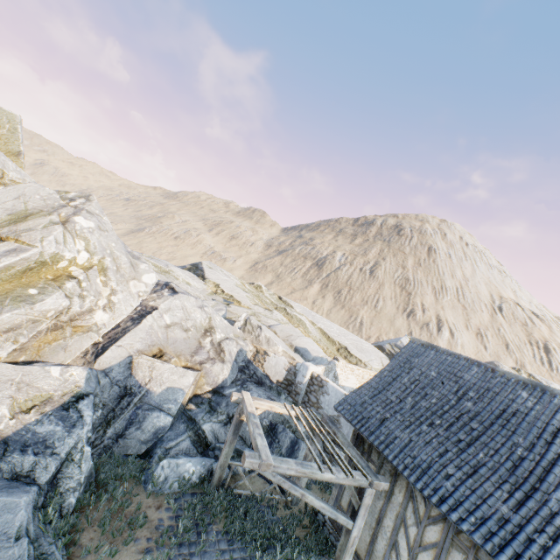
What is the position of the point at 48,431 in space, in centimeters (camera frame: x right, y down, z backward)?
(-571, 374, -690)

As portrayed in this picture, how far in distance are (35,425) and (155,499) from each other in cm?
360

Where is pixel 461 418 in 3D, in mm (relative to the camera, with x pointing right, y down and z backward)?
(4691, 3583, -7234)

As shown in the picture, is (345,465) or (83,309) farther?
(83,309)

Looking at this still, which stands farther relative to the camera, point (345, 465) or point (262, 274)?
point (262, 274)

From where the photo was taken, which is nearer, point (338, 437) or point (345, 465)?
point (345, 465)

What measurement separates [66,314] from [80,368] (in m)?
2.45

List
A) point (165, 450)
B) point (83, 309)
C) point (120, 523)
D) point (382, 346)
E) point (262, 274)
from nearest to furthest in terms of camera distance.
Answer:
point (120, 523), point (165, 450), point (83, 309), point (382, 346), point (262, 274)

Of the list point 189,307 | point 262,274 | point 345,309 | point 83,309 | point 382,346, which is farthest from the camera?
point 262,274

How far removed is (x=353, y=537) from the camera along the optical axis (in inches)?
257

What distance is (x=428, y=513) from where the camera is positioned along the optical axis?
20.7ft

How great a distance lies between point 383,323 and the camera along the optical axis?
57031mm

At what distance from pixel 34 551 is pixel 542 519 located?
9.31 metres

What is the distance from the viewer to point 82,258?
10727 mm

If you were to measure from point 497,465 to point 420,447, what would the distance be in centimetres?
152

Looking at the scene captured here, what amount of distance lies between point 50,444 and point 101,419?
2.60 metres

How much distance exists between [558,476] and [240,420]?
730 centimetres

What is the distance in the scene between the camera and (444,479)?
20.3 feet

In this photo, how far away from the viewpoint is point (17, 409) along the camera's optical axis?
696 cm

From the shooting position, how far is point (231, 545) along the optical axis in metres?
7.00

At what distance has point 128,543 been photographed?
6199mm

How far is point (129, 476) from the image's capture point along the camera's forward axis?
792cm

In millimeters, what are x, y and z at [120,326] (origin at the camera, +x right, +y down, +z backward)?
(-6447, 1890, -11305)
